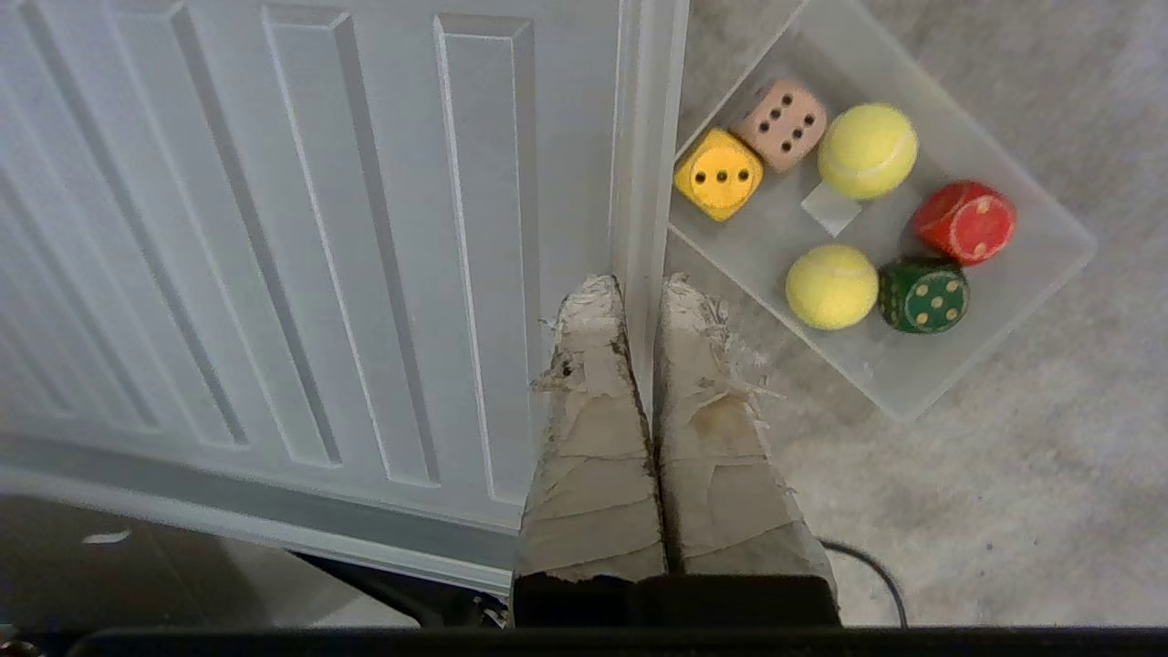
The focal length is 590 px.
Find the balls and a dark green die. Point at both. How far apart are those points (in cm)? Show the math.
Balls: at (867, 151), depth ≈ 38.8 cm
Dark green die: at (922, 295), depth ≈ 42.2 cm
Difference in the image plane ≈ 10.9 cm
Depth difference = 42.2 − 38.8 = 3.4 cm
Straight-line distance = √(difference in the image plane² + depth difference²) = √(10.9² + 3.4²) = 11.4 cm
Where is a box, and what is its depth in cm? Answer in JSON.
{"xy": [1049, 265], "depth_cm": 39.7}
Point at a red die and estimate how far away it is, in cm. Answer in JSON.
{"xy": [964, 221], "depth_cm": 40.7}
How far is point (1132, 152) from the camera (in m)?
0.441
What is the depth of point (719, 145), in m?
0.399
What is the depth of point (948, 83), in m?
0.429
